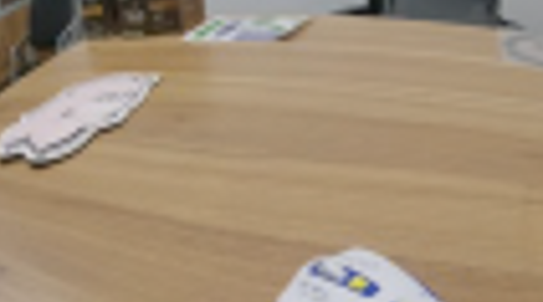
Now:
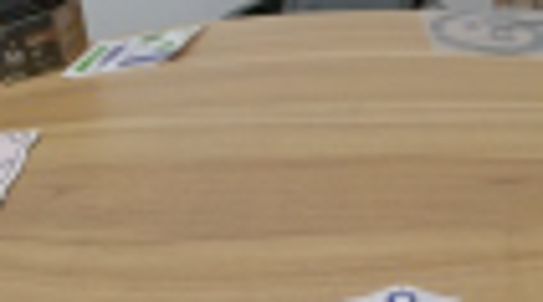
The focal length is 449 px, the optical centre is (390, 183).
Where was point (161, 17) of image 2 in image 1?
[271, 4]
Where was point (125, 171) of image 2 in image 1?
[239, 111]
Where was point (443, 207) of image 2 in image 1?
[482, 163]
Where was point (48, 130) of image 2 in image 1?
[169, 76]
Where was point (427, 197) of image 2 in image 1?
[472, 155]
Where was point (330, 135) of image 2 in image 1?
[406, 107]
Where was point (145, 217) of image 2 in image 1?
[254, 141]
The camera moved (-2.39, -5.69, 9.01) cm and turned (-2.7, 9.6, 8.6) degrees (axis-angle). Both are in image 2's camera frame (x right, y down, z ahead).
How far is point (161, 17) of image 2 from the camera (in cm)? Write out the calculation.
Same point in image 1: (271, 4)
Lens distortion: too large to triangulate
Depth: about 156.7 cm
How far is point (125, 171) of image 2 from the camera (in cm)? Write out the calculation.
Same point in image 1: (239, 111)
Lens distortion: too large to triangulate
Depth: about 32.3 cm
